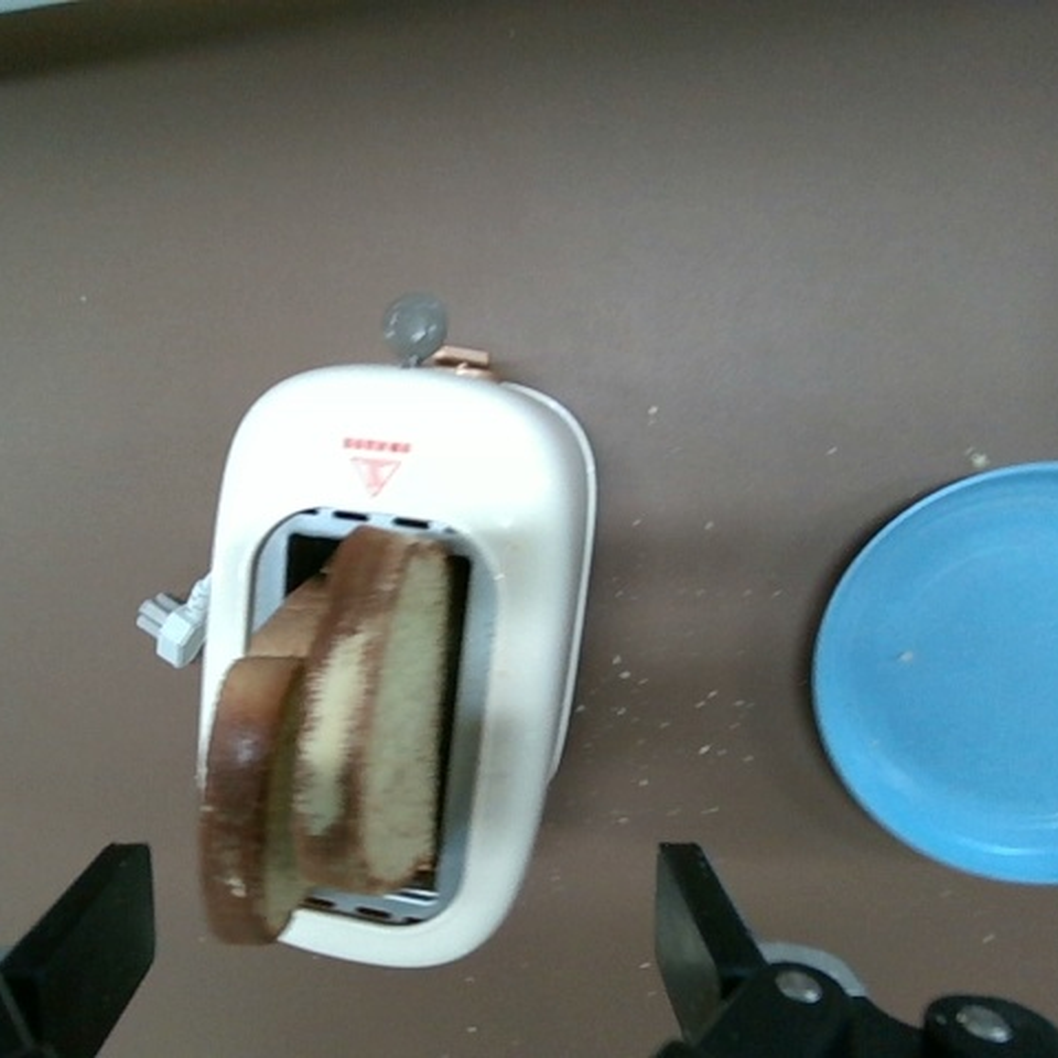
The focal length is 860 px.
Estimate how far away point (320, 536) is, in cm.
30.9
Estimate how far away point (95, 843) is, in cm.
51.7
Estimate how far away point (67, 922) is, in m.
0.12
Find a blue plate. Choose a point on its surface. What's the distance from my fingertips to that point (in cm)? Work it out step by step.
Where the fingertips would meet: pixel (407, 861), depth ≈ 16.4 cm
Blue plate: pixel (986, 677), depth ≈ 41.0 cm
Ahead = object depth - fingertip depth = 41.0 - 16.4 = 24.6 cm
Right of the fingertips ≈ 26.4 cm
Down from the fingertips ≈ 0.5 cm
Total distance = √(ahead² + right² + down²) = √(24.6² + 26.4² + 0.5²) = 36.1 cm
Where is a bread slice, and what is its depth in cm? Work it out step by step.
Position in the image: (373, 704)
Edges: (359, 890), (384, 532)
Span in pixels = √((384 - 359)² + (890 - 532)²) = 359 px
Physical span ≈ 9.6 cm
Distance from the camera = focal length · physical span / span in pixels = 860 · 9.6 / 359 = 23.0 cm
